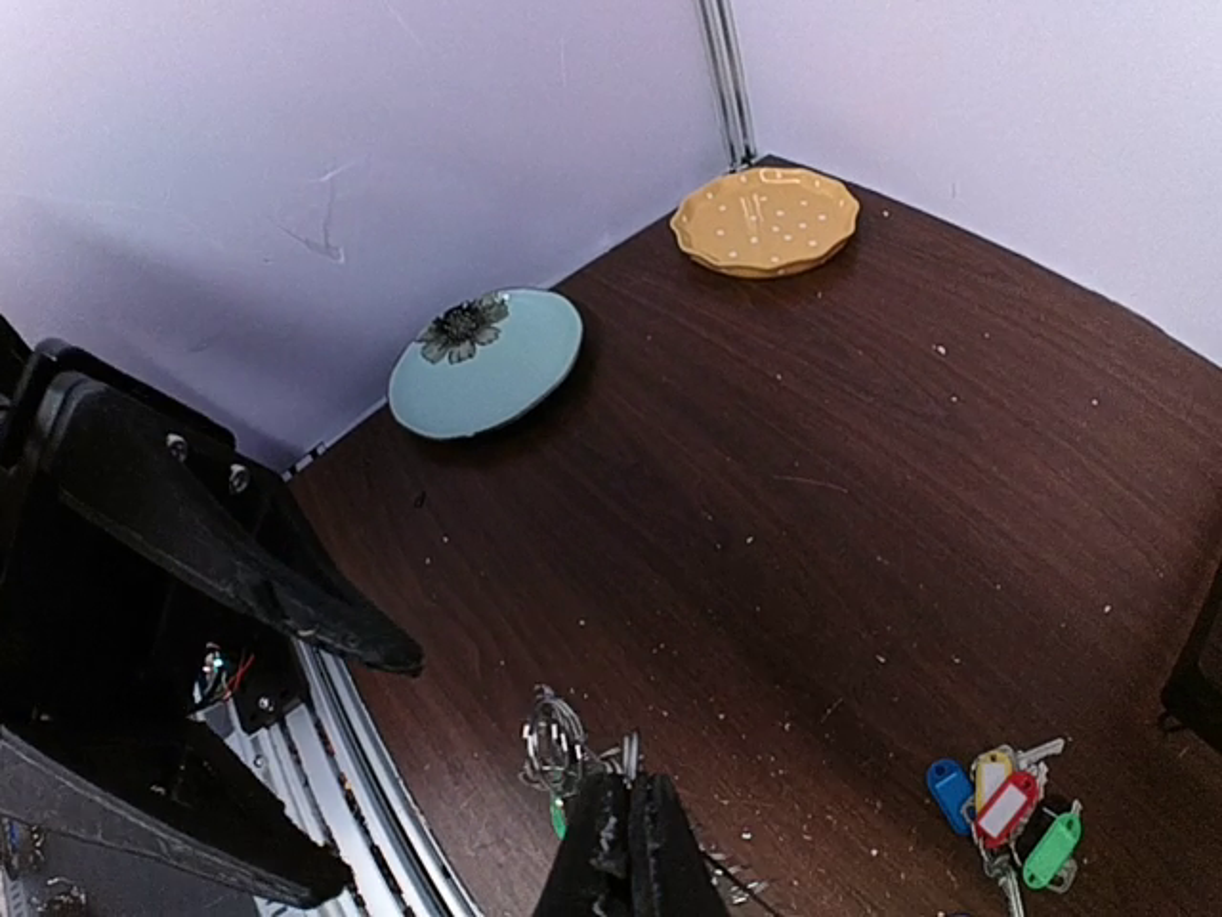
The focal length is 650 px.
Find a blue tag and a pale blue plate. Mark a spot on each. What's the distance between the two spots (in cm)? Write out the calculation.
Blue tag: pixel (948, 782), depth ≈ 29.8 cm
Pale blue plate: pixel (499, 352), depth ≈ 61.1 cm
Gap across the image ≈ 40.9 cm
Depth gap = 61.1 - 29.8 = 31.3 cm
Straight-line distance = sqrt(gap across the image^2 + depth gap^2) = sqrt(40.9^2 + 31.3^2) = 51.5 cm
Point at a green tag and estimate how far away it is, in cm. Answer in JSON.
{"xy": [1058, 845], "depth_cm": 25.1}
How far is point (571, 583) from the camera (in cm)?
44.5
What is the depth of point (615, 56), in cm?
63.1
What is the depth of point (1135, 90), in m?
0.340
